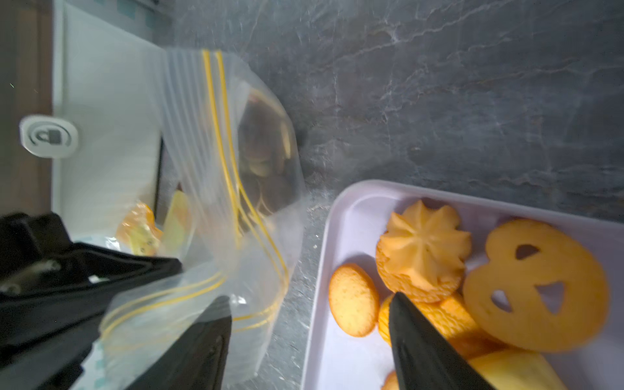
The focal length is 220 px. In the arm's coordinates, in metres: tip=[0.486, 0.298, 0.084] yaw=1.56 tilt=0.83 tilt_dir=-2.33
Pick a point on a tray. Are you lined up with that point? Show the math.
Tray: at (347, 362)
Going straight down, the gripper lands at: (362, 280)
Gap right in the image ≈ -0.019 m
Gap up in the image ≈ -0.062 m
Image right, in the arm's axes = (cos(yaw), sin(yaw)) = (cos(1.56), sin(1.56)) = (0.011, 1.000)
Image up, in the arm's axes = (-sin(yaw), cos(yaw)) = (-1.000, 0.011)
Move = gap right × image right + gap up × image up = -0.019 × (0.011, 1.000) + (-0.062) × (-1.000, 0.011) = (0.062, -0.020) m
Target = tip + move = (0.486, 0.298) + (0.062, -0.020) = (0.548, 0.278) m
Length of the move = √(0.062² + (-0.020)²) = 0.065 m
Lined up (within 0.02 m)? 0.065 ≥ 0.02, so no
